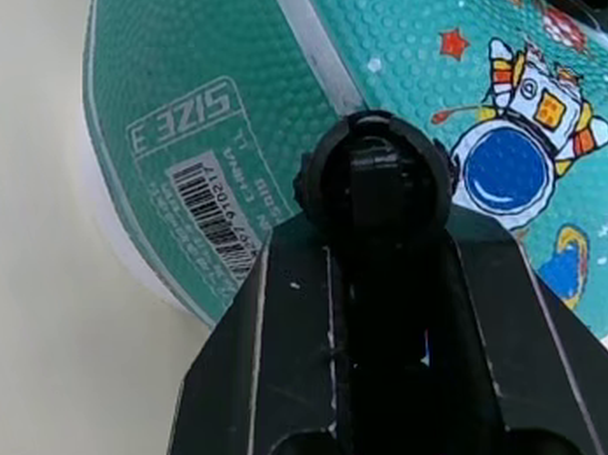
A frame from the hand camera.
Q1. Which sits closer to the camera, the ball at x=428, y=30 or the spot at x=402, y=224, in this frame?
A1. The spot at x=402, y=224.

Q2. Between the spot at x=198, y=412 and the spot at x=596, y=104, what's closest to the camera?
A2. The spot at x=198, y=412.

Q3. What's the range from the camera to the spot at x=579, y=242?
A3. 11.3 cm.

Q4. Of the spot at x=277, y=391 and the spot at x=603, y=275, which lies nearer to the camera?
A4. The spot at x=277, y=391.

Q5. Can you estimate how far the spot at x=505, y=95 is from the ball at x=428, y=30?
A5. 1.6 cm.

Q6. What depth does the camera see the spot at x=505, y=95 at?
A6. 10.6 cm.

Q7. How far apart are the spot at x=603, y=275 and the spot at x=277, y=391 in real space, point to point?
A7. 7.6 cm.

